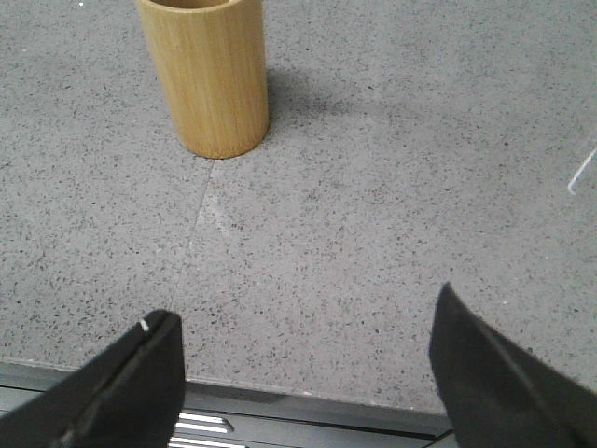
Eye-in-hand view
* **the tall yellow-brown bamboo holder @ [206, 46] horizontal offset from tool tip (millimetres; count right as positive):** -60
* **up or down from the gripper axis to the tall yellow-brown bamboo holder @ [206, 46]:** up
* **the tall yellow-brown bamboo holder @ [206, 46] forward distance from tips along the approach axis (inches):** 8.1
